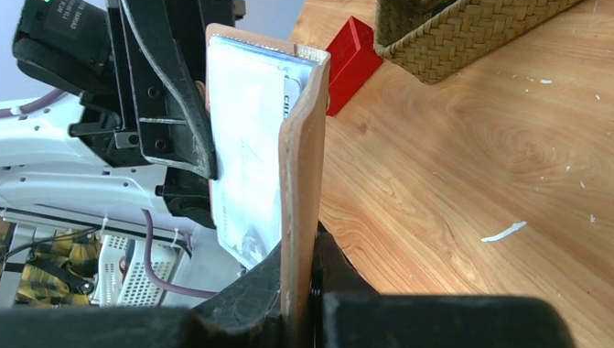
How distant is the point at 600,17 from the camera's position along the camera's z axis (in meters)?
0.239

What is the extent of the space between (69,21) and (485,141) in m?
0.301

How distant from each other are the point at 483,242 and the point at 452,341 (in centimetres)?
26.1

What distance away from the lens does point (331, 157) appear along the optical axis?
46.9 centimetres

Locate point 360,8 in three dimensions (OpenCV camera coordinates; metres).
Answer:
(0.071, -0.213, 0.512)

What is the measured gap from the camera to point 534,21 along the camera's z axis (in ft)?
0.883

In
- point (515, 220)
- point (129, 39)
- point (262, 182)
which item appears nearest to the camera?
point (262, 182)

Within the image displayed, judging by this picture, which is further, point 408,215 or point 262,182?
point 408,215

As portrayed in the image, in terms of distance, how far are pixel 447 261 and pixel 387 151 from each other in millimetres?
132

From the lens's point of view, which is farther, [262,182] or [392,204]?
[392,204]

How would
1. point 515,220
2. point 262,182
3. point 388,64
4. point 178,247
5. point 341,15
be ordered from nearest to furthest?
point 262,182, point 515,220, point 388,64, point 341,15, point 178,247

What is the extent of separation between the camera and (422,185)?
1.084 feet

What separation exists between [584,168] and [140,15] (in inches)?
10.33

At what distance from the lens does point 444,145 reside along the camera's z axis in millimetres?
322

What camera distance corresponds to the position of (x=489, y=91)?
29.8cm

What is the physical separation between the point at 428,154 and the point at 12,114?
15.01 inches

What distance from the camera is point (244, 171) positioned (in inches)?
6.54

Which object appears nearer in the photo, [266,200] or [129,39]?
[266,200]

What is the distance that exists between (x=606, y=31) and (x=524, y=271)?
0.512 ft

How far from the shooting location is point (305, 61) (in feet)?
0.437

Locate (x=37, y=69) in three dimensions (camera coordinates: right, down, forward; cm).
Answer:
(-19.0, -7.3, 28.7)

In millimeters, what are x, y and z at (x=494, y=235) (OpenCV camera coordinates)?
(128, 42, 259)

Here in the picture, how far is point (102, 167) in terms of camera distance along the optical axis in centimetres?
45.4
